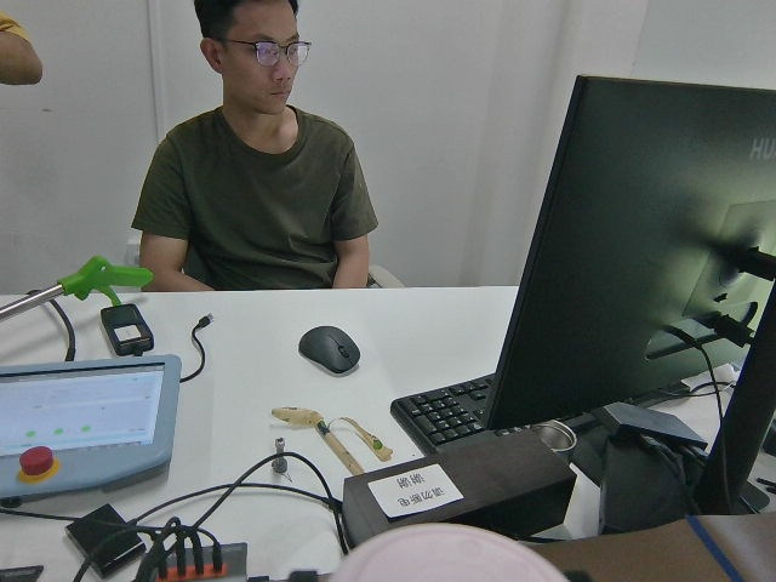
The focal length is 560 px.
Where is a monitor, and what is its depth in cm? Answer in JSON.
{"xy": [661, 187], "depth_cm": 45.6}
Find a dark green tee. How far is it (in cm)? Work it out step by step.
Position in the image: (262, 217)
Edge pixels: (140, 198), (369, 198)
Size in pixels = 369 − 140 = 229 px
True size ≈ 49.1 cm
Distance from the camera = focal length × true size / size in pixels = 560 × 49.1 / 229 = 120.1 cm
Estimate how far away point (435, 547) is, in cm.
17.2
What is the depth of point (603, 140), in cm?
40.4
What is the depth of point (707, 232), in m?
0.514
